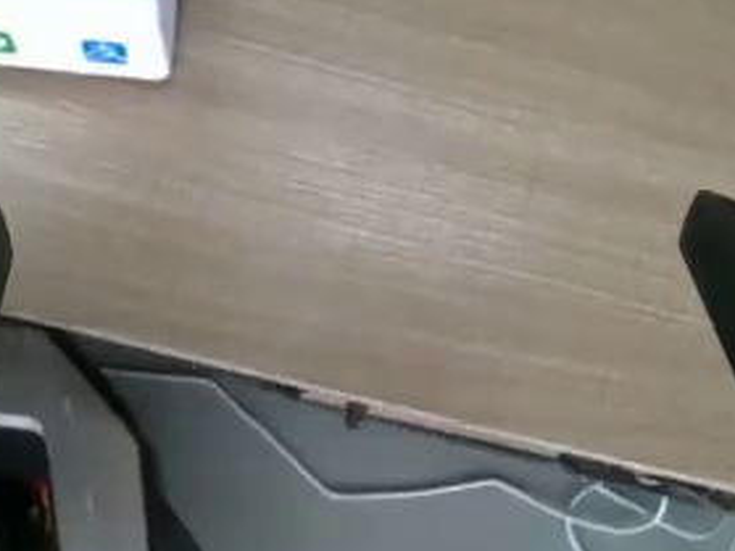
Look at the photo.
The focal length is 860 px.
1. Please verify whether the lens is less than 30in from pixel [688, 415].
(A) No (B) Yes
B
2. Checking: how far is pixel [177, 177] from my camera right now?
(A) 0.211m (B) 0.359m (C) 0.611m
B
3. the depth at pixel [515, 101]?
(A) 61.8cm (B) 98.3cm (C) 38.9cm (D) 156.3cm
C
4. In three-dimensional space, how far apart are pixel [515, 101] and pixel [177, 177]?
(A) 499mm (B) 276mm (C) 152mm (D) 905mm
C
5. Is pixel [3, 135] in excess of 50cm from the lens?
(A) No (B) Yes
A
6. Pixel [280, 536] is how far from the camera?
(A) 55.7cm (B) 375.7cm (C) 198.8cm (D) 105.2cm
D
